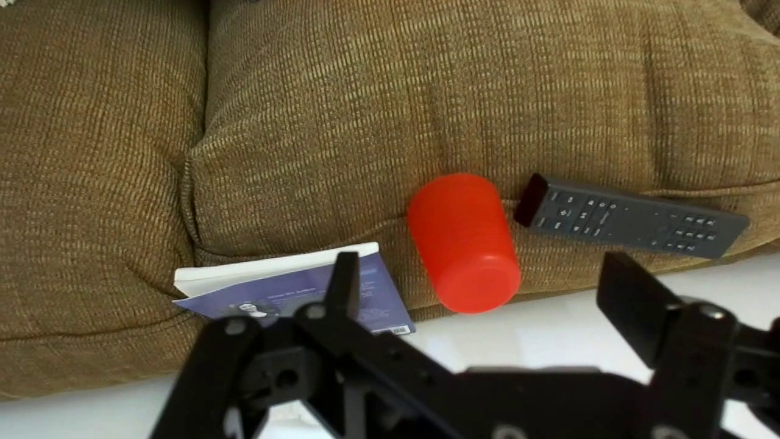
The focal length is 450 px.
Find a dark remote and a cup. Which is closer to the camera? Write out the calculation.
Dark remote: at (634, 216), depth: about 34.6 cm
Cup: at (460, 235), depth: about 29.6 cm
Depths: 29.6 < 34.6
Answer: cup
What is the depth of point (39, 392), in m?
0.41
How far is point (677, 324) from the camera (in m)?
0.11
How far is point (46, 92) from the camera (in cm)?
35.6
